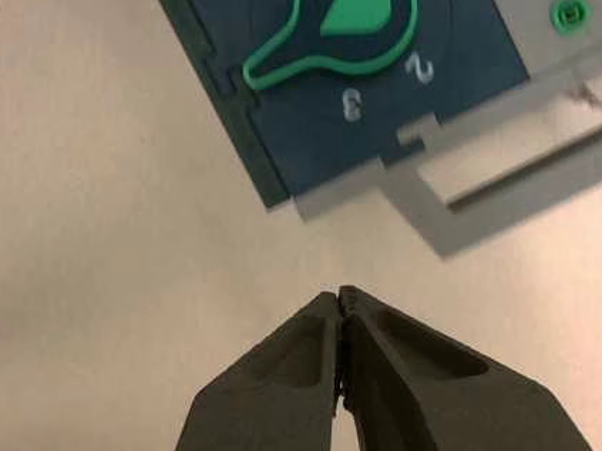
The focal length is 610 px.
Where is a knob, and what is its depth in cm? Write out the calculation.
Location: (339, 12)
Endpoints: (292, 1), (390, 64)
Apparent size = sqrt((390 - 292)^2 + (64 - 1)^2) = 117 px
Actual size: about 3.9 cm
Depth = focal length * actual size / apparent size = 610 * 3.9 / 117 = 20.3 cm
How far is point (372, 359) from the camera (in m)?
0.106
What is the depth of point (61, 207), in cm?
32.6
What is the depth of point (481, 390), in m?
0.084
